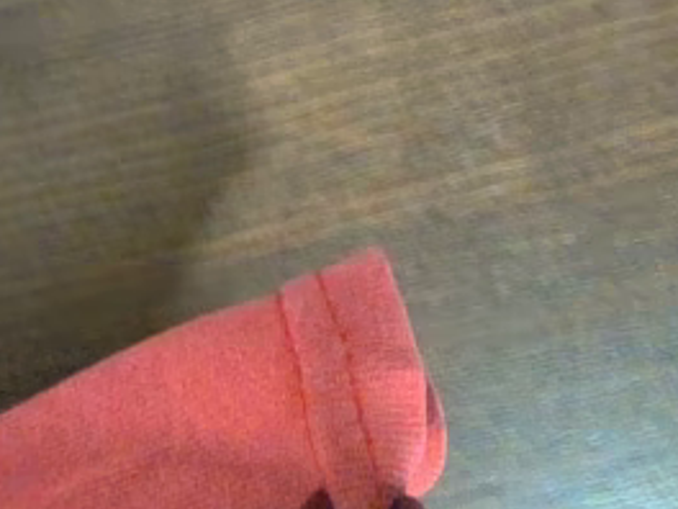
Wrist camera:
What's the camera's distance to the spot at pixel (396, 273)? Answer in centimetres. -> 14.2 centimetres
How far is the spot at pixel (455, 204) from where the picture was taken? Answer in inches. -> 5.6 inches
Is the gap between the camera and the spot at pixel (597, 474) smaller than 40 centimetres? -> yep
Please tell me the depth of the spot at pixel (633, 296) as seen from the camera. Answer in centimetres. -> 14.4 centimetres
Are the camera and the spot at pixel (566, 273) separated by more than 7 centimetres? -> yep
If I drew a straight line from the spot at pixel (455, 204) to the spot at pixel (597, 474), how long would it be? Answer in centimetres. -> 5.3 centimetres
